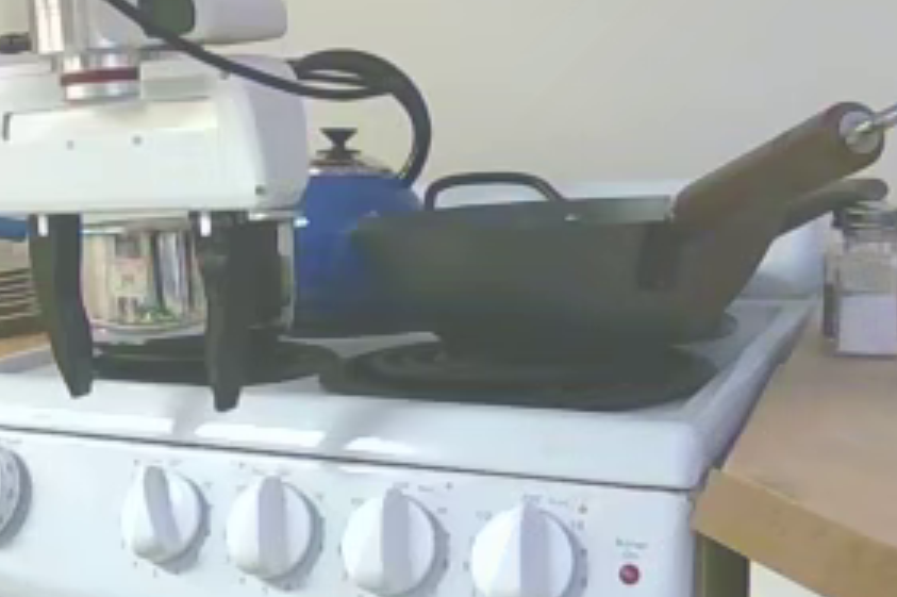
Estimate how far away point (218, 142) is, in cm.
59.0
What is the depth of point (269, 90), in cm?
58.2
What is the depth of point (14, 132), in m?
0.668
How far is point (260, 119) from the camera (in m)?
0.573
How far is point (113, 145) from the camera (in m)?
0.627
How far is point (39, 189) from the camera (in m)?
0.659
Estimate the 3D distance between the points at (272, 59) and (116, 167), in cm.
9.8
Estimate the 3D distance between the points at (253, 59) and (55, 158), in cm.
13.1
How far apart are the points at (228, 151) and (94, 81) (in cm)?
8.0
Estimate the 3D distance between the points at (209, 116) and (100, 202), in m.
0.082
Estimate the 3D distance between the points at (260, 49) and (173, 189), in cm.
7.9
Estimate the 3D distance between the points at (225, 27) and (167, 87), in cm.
4.8
